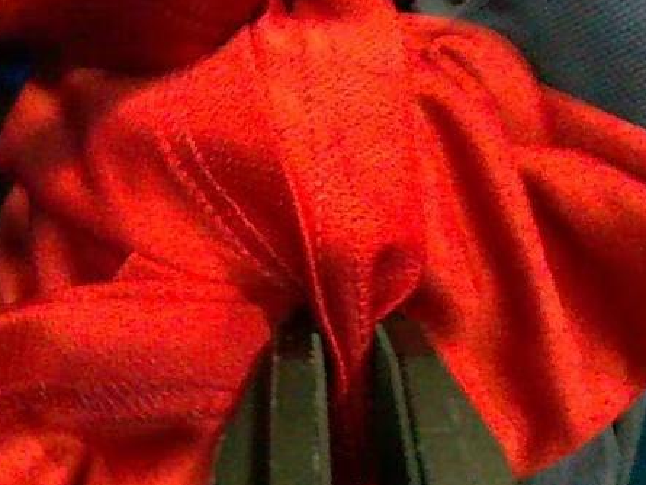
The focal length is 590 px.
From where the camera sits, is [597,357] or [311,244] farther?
[597,357]

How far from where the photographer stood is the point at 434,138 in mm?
115

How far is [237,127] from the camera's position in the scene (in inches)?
3.81

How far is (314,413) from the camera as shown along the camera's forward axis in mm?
76

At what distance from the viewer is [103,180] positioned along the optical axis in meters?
0.11

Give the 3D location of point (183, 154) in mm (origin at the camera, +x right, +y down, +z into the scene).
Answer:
(-24, -15, 101)

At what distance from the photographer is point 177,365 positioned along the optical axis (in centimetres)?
9.5

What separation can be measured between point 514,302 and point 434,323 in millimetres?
15

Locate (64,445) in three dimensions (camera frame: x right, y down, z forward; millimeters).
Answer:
(-45, 35, 98)

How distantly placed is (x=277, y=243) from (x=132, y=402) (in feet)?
0.12

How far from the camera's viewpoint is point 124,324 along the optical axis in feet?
0.32

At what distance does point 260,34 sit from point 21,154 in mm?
63

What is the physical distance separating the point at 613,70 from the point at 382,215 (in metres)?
0.06

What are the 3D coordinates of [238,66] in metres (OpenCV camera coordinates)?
(-0.015, -0.031, 0.101)

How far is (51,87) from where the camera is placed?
0.12 m

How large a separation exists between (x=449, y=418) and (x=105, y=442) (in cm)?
5.9

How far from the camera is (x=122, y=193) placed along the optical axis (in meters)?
0.11

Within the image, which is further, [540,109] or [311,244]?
[540,109]

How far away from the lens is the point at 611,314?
4.57 inches
